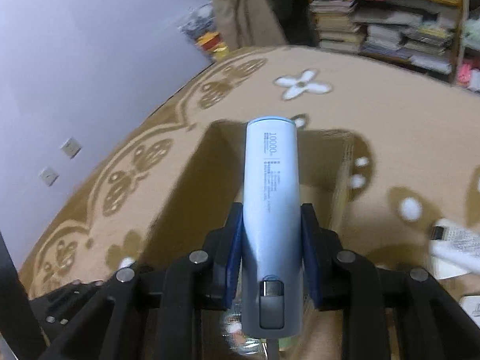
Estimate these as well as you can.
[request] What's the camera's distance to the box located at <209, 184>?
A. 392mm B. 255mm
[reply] B.
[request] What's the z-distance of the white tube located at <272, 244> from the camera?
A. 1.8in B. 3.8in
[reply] B.
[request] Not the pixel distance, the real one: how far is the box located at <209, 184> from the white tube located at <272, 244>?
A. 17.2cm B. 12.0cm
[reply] A.
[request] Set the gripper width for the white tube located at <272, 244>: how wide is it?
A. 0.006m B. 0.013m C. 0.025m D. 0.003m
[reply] C.
